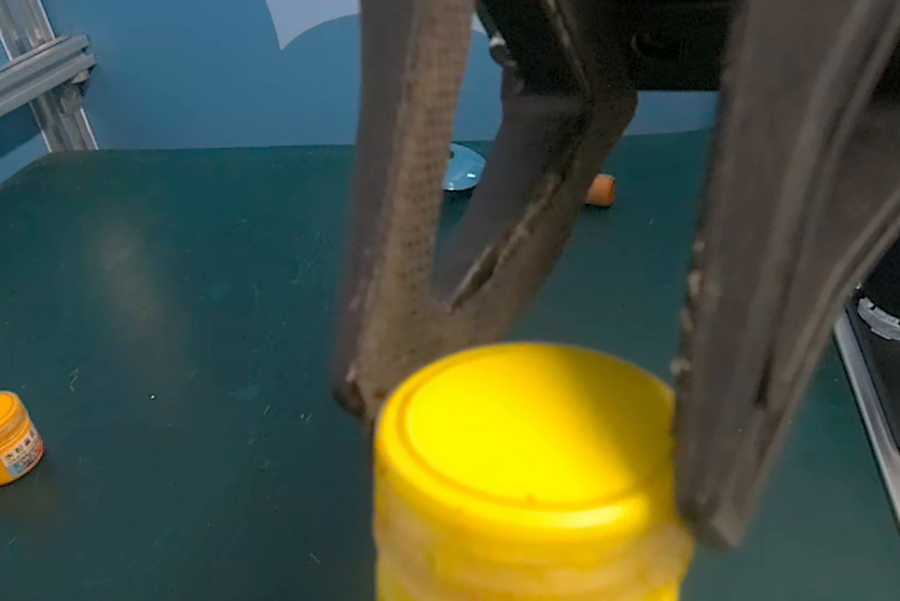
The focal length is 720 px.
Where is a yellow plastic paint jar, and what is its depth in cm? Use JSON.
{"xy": [527, 529], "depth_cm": 6.0}
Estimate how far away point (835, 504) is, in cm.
32.2
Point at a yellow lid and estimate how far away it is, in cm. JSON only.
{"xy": [527, 434], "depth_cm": 7.0}
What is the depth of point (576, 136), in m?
0.126
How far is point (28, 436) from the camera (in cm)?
36.4
